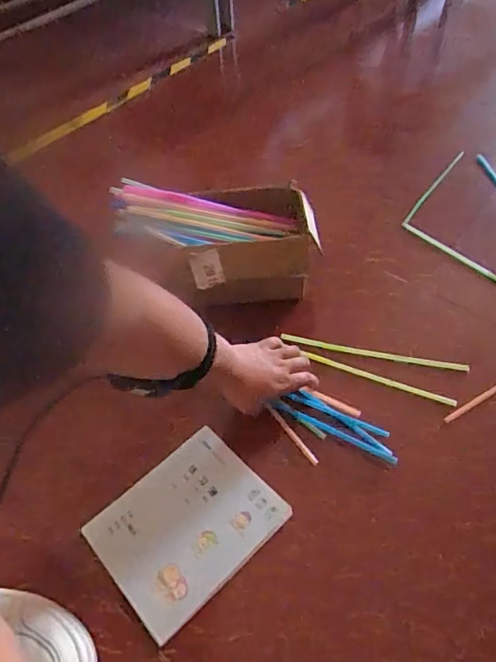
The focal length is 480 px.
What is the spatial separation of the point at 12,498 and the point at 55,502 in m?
0.048

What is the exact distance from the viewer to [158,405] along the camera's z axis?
0.618 meters

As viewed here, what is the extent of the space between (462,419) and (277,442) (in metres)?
0.238

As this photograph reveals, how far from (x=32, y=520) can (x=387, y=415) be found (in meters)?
0.439

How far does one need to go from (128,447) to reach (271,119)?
1.147m

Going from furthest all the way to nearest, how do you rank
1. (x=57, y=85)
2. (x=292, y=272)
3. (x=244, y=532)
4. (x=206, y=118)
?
(x=206, y=118) > (x=57, y=85) > (x=292, y=272) > (x=244, y=532)

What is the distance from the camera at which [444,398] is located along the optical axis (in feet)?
2.061

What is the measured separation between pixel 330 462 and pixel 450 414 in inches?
6.66

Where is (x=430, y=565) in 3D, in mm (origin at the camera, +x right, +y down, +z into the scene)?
(193, 248, 511)

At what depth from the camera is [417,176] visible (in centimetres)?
92.1

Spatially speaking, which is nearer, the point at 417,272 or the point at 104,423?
the point at 104,423

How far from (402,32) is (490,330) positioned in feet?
3.518

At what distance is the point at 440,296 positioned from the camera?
751 mm

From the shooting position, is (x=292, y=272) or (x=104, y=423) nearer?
(x=104, y=423)

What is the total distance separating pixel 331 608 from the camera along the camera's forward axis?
1.609 feet

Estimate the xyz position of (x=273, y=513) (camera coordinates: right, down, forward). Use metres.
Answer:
(0.029, 0.207, 0.549)

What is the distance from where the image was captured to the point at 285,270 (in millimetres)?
665

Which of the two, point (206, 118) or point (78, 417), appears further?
point (206, 118)

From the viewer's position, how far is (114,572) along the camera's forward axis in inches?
20.33

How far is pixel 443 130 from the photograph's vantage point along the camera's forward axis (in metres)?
1.020

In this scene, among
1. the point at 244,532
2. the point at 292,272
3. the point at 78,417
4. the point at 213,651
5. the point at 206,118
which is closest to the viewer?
the point at 213,651

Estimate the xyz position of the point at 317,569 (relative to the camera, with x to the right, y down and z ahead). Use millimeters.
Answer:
(74, 255, 516)

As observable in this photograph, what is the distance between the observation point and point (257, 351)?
59.3cm
